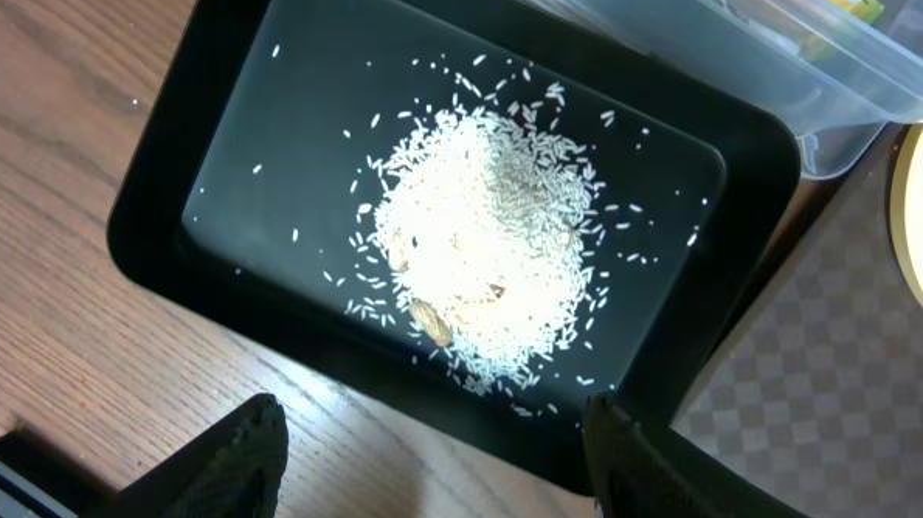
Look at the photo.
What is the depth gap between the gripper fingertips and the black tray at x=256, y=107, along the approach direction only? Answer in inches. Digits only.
7.7
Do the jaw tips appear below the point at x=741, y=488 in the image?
no
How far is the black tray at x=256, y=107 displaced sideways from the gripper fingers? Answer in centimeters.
left 9.0
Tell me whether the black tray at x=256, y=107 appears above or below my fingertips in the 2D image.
above
